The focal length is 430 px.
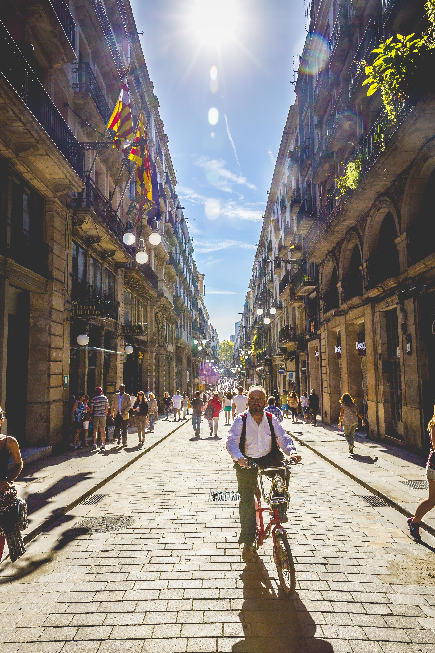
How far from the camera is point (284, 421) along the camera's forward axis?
75.7ft

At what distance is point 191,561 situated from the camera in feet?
15.5

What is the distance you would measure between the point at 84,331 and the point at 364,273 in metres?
10.5

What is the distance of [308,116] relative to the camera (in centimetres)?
2753

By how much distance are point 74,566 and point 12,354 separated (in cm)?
814

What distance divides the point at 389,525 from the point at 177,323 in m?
40.1

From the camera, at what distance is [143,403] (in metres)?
13.8

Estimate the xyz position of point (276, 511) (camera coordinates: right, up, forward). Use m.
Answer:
(0.59, -1.82, 4.20)

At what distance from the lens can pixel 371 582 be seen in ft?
13.8

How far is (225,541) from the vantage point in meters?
5.32

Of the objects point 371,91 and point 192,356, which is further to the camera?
point 192,356

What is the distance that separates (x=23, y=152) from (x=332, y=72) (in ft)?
51.5

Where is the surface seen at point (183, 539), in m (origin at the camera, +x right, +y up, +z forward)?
(-0.43, -2.71, 5.43)

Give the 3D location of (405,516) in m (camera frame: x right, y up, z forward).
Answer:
(2.80, -2.83, 6.32)

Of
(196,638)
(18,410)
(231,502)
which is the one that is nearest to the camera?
(196,638)

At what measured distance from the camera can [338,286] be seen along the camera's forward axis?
1906cm

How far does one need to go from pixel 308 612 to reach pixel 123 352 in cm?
1794

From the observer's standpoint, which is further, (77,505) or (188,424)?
(188,424)

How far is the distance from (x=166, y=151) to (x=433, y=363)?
34418 millimetres

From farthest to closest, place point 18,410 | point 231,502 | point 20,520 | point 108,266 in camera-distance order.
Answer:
point 108,266 > point 18,410 > point 231,502 > point 20,520

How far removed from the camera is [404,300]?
12.1 metres

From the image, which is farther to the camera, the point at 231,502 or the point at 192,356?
the point at 192,356

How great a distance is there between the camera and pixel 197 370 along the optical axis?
6769 centimetres
